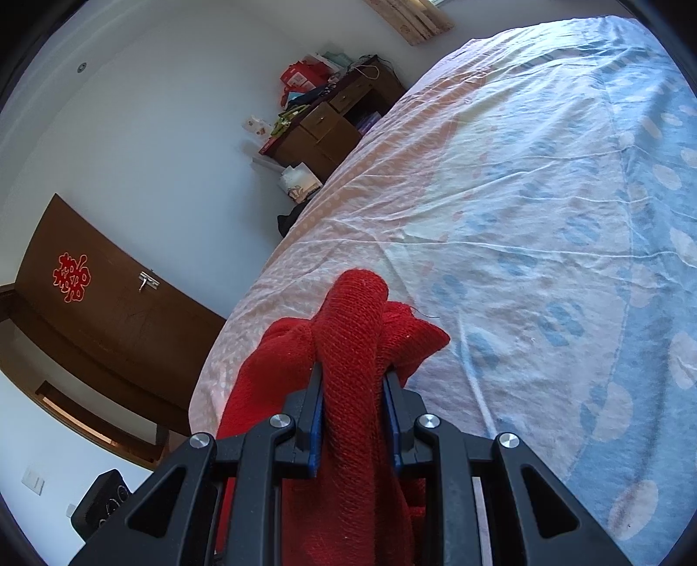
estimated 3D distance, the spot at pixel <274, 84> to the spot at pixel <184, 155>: 96.9 cm
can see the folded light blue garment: no
